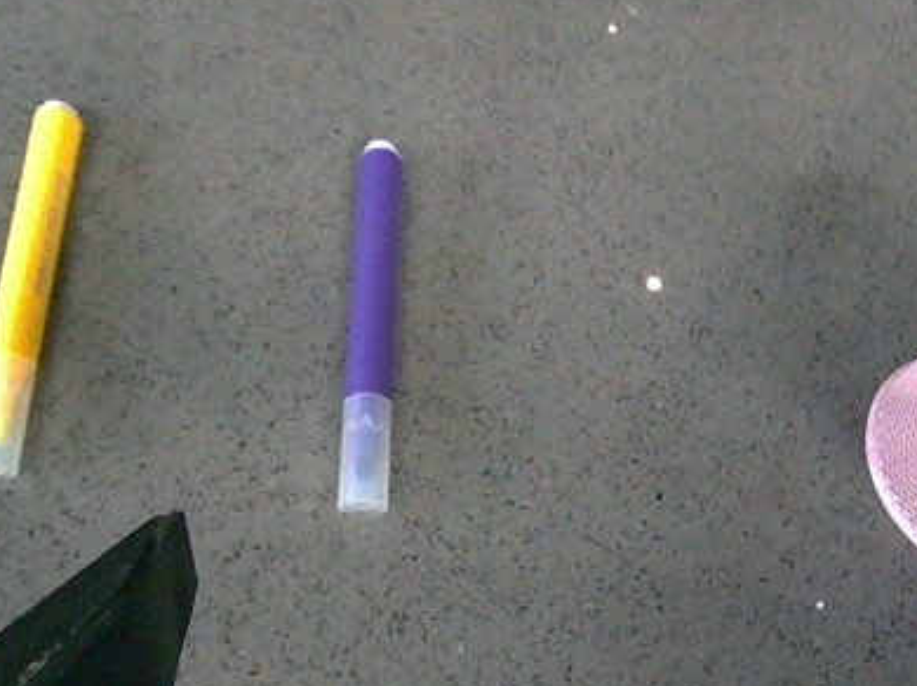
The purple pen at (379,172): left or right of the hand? Left
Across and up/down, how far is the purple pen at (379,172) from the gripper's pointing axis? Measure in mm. Left by 42 millimetres; down by 39 millimetres
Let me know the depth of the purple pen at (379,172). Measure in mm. 328 millimetres
